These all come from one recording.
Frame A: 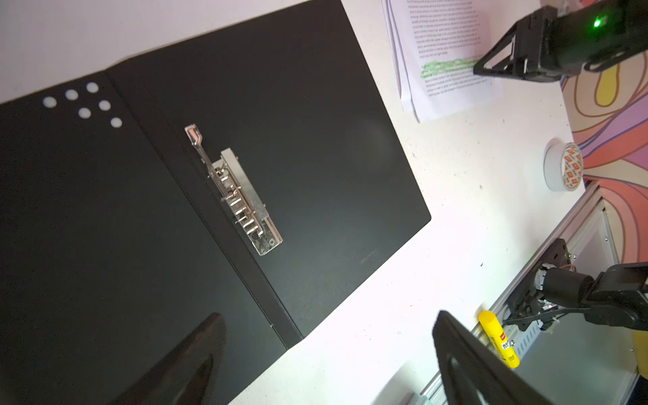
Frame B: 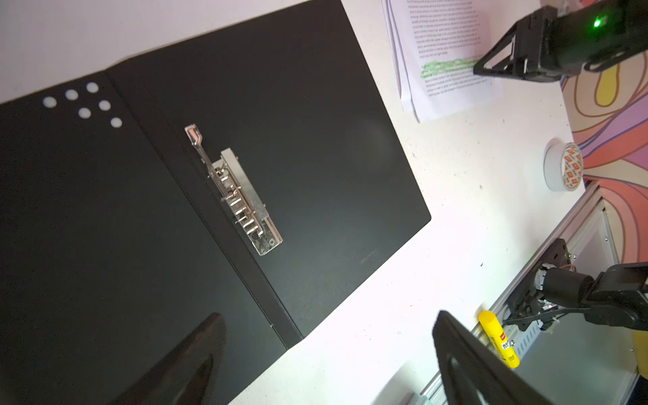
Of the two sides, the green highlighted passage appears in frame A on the right.
